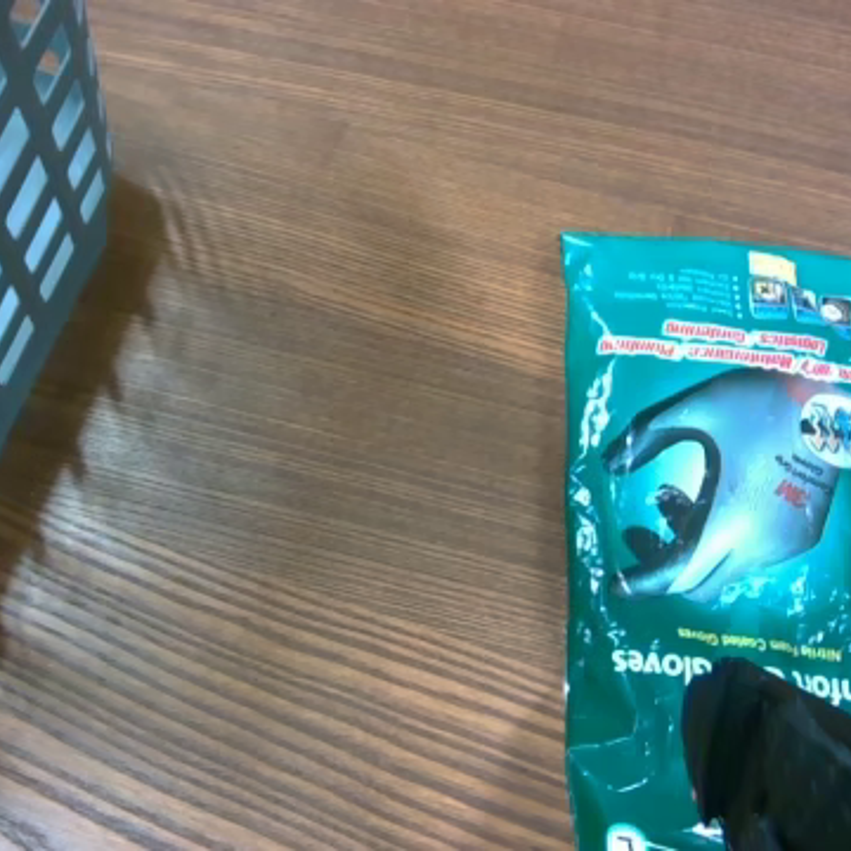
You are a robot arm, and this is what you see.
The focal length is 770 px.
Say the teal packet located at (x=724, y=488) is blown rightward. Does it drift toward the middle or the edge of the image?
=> the edge
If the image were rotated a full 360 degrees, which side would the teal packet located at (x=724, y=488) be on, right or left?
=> right
